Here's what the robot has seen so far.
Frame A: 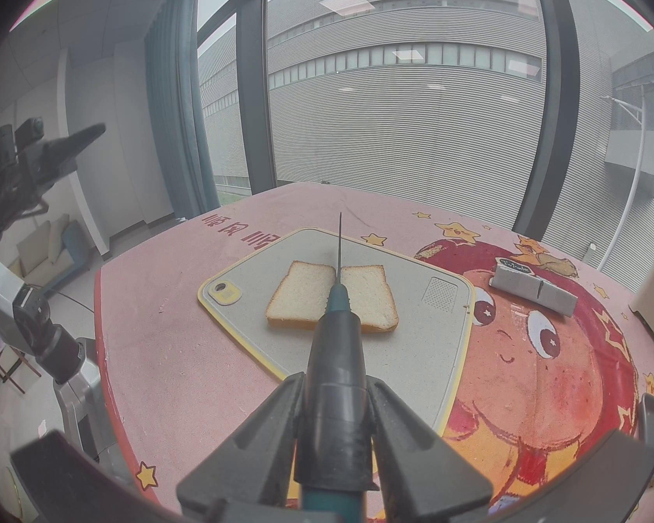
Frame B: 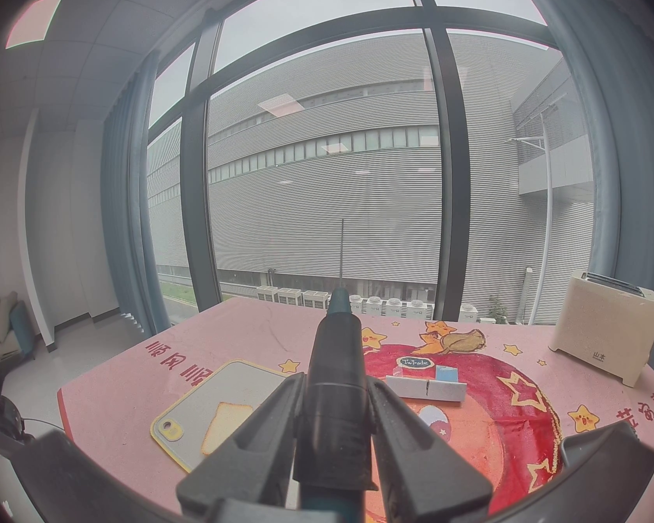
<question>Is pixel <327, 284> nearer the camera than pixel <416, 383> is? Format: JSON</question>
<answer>{"estimate": false}</answer>
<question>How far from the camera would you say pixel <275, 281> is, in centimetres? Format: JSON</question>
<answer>{"estimate_cm": 118.1}</answer>
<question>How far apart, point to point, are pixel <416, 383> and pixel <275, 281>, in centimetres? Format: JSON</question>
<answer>{"estimate_cm": 103.6}</answer>
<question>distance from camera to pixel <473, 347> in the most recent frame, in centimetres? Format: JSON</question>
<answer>{"estimate_cm": 32.8}</answer>
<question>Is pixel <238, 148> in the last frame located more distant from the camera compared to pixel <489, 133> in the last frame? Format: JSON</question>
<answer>{"estimate": true}</answer>
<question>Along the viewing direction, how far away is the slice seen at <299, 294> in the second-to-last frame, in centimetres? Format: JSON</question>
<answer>{"estimate_cm": 18.0}</answer>
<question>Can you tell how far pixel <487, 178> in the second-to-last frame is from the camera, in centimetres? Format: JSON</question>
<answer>{"estimate_cm": 62.5}</answer>
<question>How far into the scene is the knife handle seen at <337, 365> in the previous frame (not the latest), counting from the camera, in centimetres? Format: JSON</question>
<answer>{"estimate_cm": 7.0}</answer>
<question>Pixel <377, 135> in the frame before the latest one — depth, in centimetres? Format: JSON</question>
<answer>{"estimate_cm": 82.9}</answer>
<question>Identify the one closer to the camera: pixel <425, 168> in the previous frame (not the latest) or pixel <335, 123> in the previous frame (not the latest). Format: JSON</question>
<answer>{"estimate": "pixel <425, 168> in the previous frame (not the latest)"}</answer>
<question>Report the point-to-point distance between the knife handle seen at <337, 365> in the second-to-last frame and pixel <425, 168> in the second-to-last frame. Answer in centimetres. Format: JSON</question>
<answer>{"estimate_cm": 92.6}</answer>
